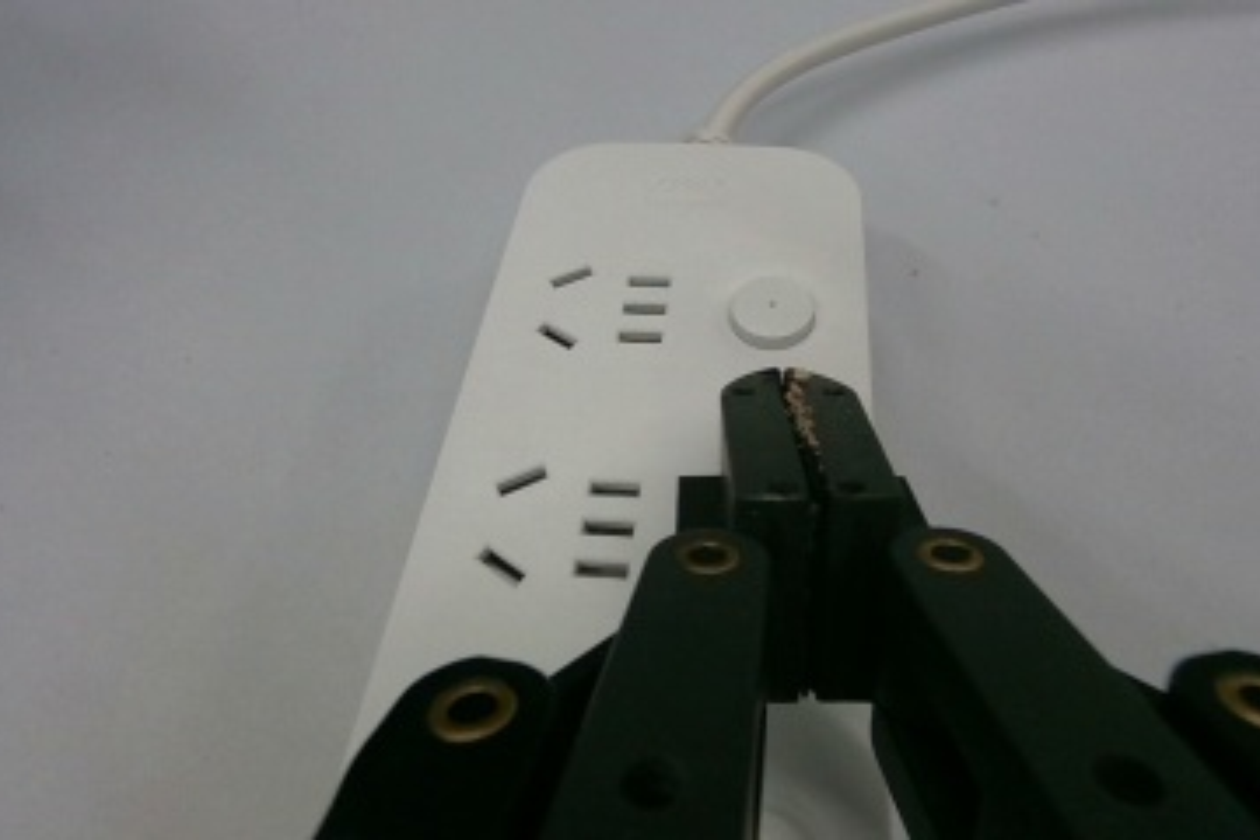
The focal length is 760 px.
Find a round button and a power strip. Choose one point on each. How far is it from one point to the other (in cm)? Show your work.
Round button: pixel (771, 309), depth ≈ 12.6 cm
Power strip: pixel (684, 274), depth ≈ 13.4 cm
Offset in the image plane ≈ 1.7 cm
Depth offset = 13.4 - 12.6 = 0.8 cm
Distance = √(offset in the image plane² + depth offset²) = √(1.7² + 0.8²) = 1.9 cm
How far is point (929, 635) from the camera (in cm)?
6.5
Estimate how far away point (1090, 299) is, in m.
0.169
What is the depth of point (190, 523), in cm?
14.2
